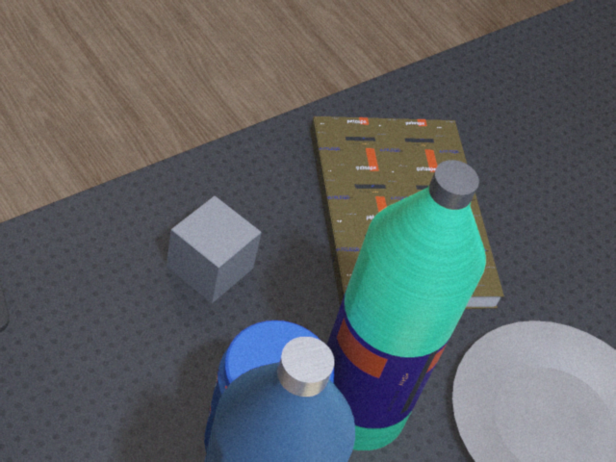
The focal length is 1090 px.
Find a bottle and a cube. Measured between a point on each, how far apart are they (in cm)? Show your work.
Bottle: pixel (405, 301), depth ≈ 75.9 cm
Cube: pixel (213, 248), depth ≈ 96.3 cm
Gap across the image ≈ 15.6 cm
Depth gap = 96.3 - 75.9 = 20.4 cm
Straight-line distance = √(gap across the image² + depth gap²) = √(15.6² + 20.4²) = 25.7 cm
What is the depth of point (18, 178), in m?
1.995
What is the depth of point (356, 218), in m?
1.062
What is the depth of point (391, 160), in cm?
111.8
